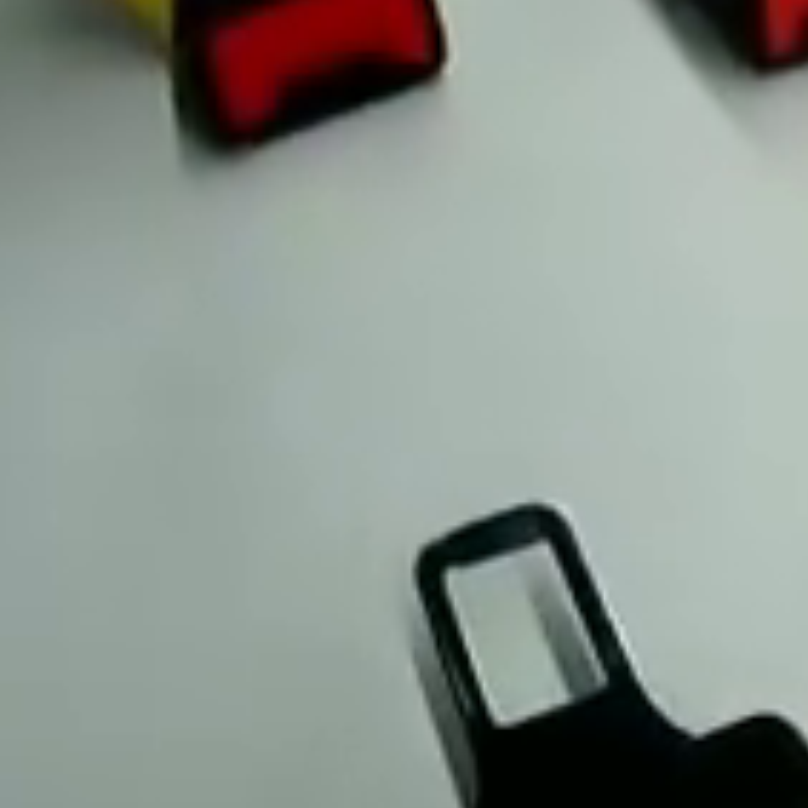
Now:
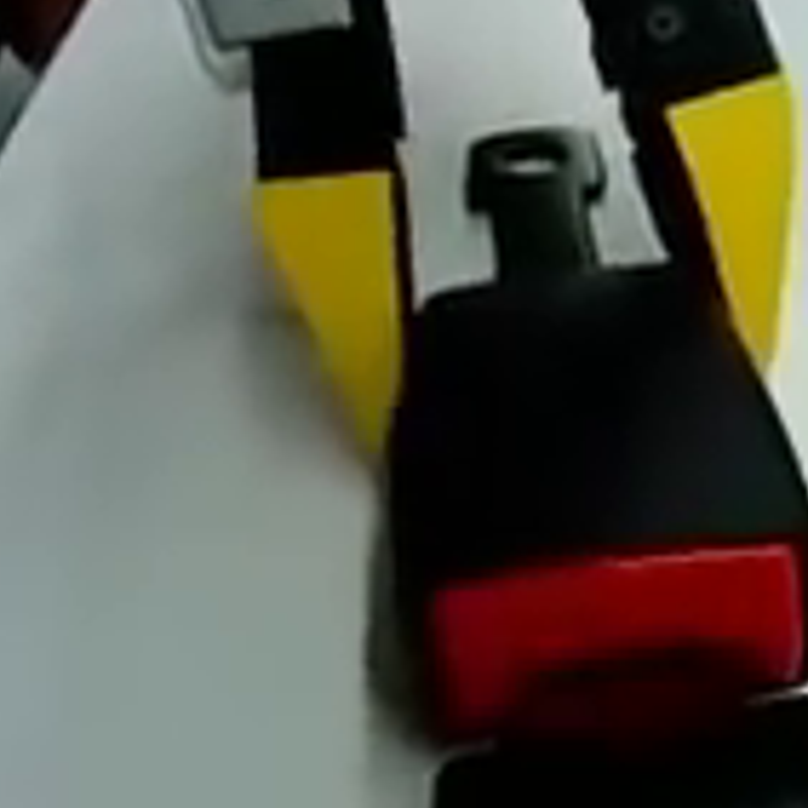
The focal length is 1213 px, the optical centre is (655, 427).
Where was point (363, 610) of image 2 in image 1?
[167, 118]
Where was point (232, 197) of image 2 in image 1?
out of view
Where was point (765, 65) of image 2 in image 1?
out of view
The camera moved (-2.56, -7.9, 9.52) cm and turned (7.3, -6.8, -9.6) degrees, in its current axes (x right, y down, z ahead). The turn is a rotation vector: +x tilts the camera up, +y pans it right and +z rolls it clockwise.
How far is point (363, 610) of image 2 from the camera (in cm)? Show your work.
Same point in image 1: (167, 118)
Lens distortion: too large to triangulate
Depth by eye ≈ 17.6 cm
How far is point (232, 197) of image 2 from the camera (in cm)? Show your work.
Same point in image 1: out of view, so can't triangulate
Depth by eye ≈ 26.9 cm
